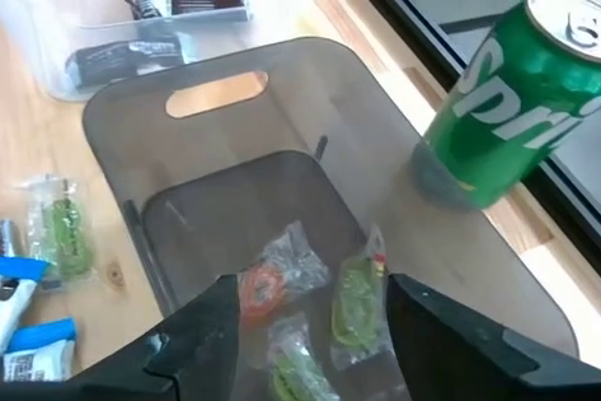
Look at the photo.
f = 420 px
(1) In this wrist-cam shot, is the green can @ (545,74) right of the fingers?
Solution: yes
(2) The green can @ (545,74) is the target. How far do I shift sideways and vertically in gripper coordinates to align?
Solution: 10.4 cm to the right and 5.4 cm up
